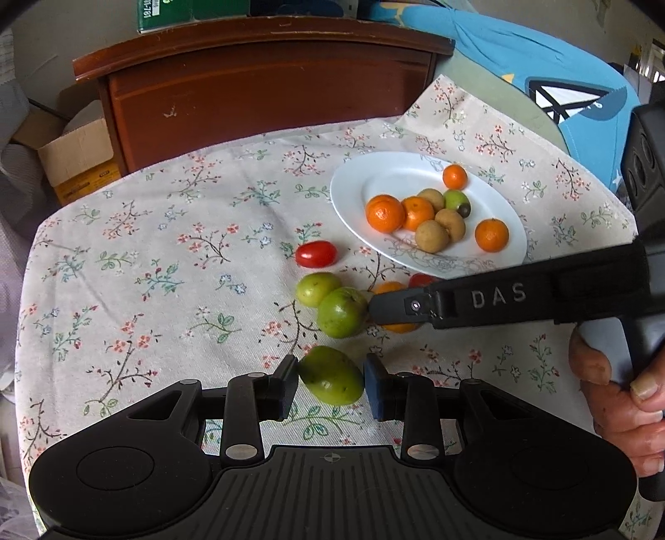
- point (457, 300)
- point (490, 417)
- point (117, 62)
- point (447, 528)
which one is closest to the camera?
point (447, 528)

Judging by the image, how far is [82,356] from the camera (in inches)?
6.46

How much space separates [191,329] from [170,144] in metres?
0.236

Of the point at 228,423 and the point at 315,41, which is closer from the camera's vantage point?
the point at 228,423

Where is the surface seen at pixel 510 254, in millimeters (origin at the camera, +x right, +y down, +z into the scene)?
(165, -31, 255)

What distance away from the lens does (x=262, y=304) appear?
8.30 inches

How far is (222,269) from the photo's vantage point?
0.228m

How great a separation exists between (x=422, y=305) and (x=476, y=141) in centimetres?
35.3

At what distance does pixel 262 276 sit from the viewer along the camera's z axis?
0.742ft

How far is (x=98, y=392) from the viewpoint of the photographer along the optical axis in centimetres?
15.1

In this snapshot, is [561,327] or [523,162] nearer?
[561,327]

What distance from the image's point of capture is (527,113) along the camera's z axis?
11.78 inches

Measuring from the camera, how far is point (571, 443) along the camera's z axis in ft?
0.167

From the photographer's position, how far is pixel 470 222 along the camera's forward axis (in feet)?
0.957

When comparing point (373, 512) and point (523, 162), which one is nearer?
point (373, 512)

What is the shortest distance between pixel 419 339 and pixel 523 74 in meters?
0.371

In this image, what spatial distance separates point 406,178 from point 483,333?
200 millimetres

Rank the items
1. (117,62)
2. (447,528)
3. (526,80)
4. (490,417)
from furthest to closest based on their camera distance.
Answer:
(526,80) → (117,62) → (490,417) → (447,528)

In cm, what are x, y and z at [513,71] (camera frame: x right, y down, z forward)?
(23.8, -28.6, 28.4)

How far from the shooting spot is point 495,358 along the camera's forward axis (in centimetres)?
19.6

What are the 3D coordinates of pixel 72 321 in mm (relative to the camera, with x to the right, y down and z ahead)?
(-206, 27, 179)

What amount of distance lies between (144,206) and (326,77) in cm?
26.5

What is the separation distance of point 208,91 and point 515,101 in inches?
15.08
